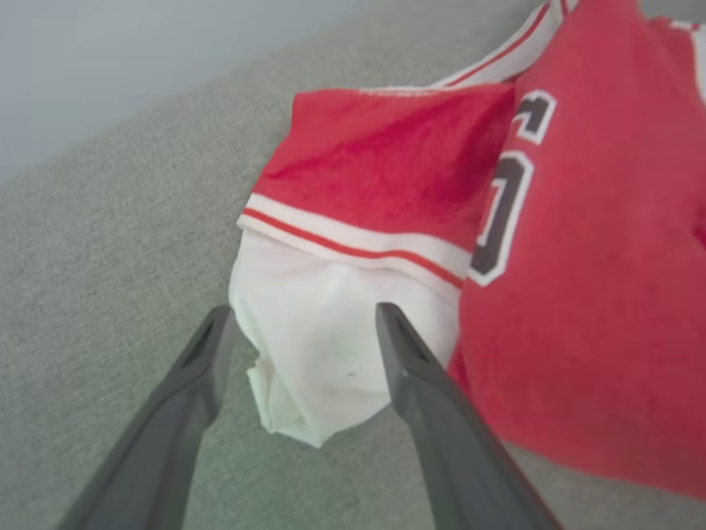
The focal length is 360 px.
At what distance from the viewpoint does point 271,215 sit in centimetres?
14.5

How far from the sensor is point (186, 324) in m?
0.141

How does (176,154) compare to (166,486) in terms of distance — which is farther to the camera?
(176,154)

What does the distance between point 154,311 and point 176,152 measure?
0.284 feet

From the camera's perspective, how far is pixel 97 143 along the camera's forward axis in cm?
18.4

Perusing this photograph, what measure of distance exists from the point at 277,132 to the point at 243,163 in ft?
0.085

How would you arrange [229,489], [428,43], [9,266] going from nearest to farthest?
[229,489]
[9,266]
[428,43]

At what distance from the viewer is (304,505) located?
4.73 inches

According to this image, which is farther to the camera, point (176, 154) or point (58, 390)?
point (176, 154)

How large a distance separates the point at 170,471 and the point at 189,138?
170 mm

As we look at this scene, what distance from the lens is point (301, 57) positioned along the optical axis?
0.213 m

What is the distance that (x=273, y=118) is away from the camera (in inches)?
7.47

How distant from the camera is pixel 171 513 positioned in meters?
0.058

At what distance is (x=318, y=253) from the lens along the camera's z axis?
5.54 inches

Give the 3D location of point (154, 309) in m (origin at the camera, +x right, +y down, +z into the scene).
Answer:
(-0.083, 0.019, 0.142)

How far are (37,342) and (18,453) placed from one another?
1.72 inches

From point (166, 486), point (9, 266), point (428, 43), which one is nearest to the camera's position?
point (166, 486)

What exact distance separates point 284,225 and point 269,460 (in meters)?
0.089

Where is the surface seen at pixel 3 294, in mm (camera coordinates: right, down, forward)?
(-159, 13, 143)

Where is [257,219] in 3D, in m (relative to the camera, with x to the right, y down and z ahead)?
(-0.039, -0.019, 0.145)

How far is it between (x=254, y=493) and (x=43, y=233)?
15.5 cm

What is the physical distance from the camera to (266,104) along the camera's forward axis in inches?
7.67

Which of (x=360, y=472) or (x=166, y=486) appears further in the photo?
(x=360, y=472)
